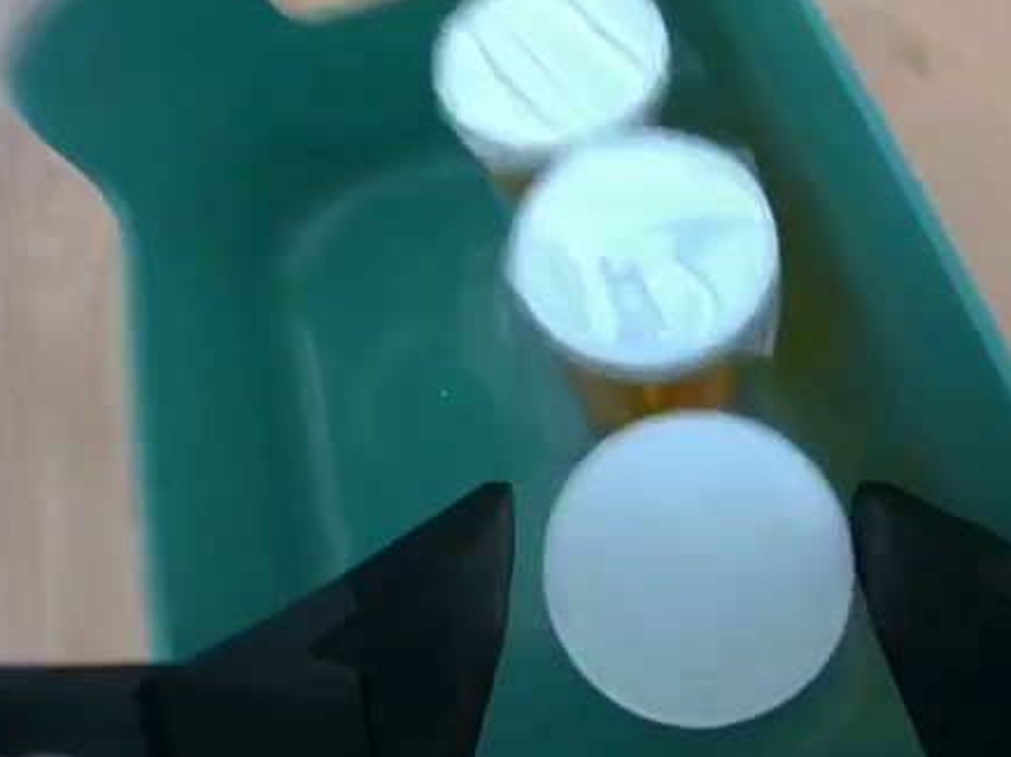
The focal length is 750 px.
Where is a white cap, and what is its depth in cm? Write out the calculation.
Location: (695, 536)
Edge pixels: (698, 413), (698, 727)
Apparent size = 727 - 413 = 314 px
Real size ≈ 4.4 cm
Distance = focal length * real size / apparent size = 750 * 4.4 / 314 = 10.5 cm
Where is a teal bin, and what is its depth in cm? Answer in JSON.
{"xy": [350, 380], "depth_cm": 20.0}
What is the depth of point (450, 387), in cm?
19.6
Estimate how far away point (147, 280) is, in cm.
16.2
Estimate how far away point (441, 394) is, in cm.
19.6
